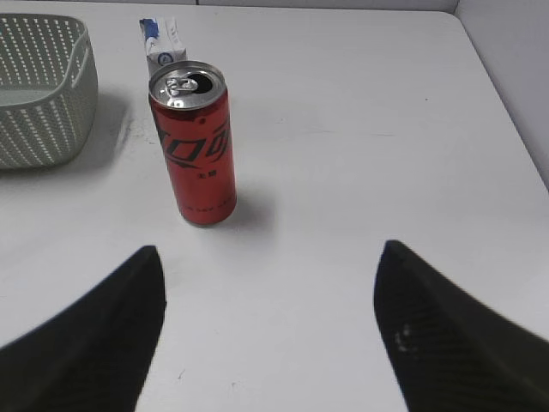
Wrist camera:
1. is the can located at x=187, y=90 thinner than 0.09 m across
Yes
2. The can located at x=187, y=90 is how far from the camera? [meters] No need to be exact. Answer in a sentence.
The depth is 0.29 m.
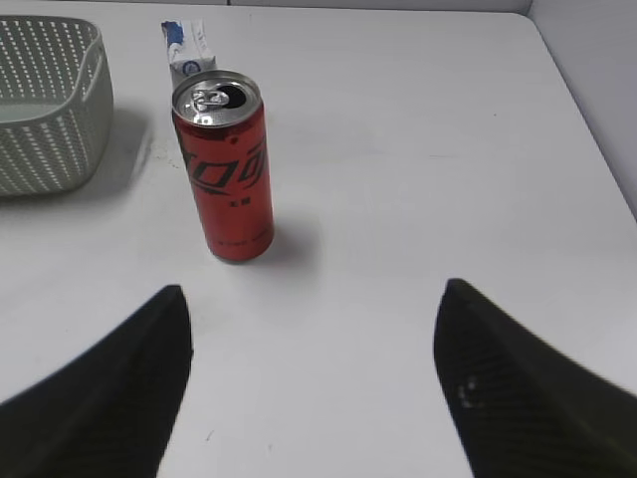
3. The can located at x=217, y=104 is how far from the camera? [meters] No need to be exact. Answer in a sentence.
The depth is 0.29 m.
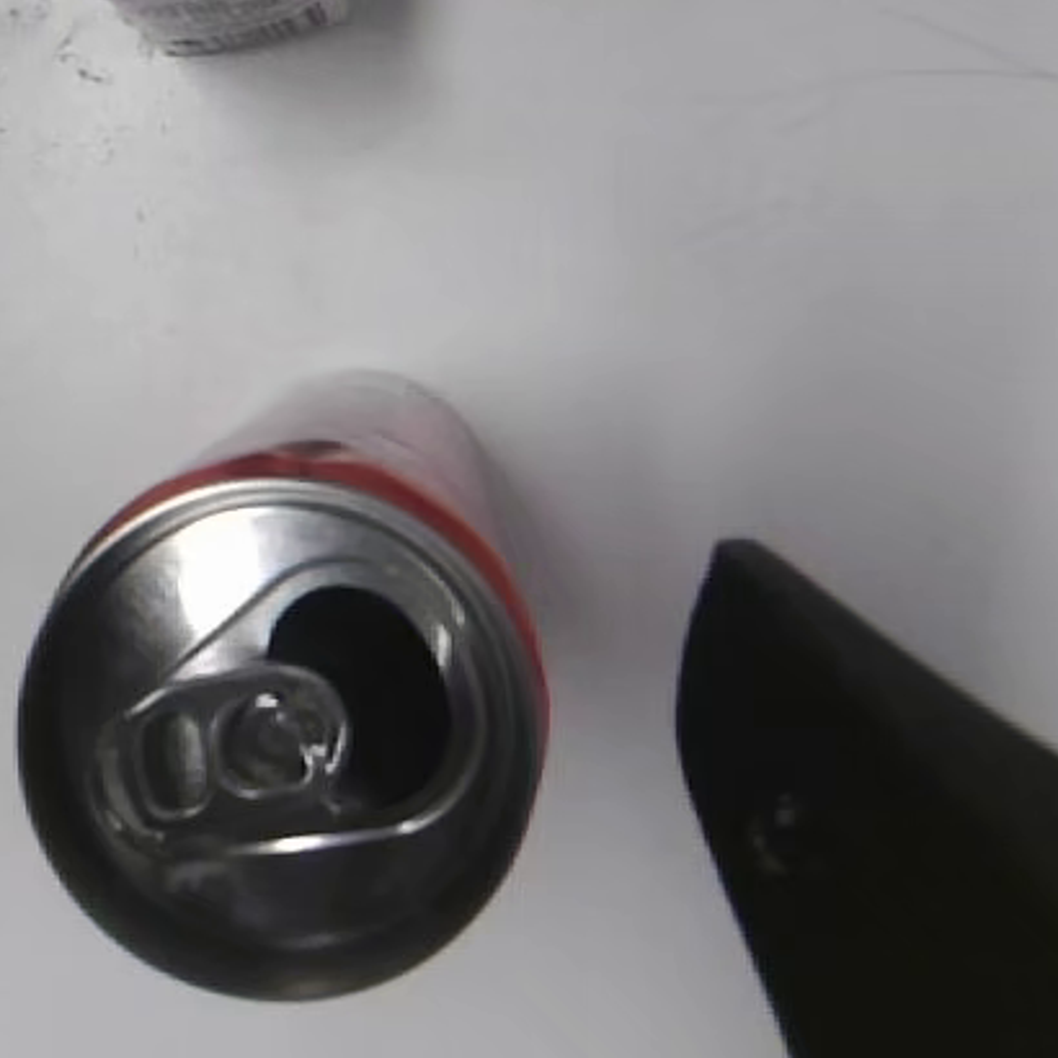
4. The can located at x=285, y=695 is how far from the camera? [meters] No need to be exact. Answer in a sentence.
The depth is 0.13 m.
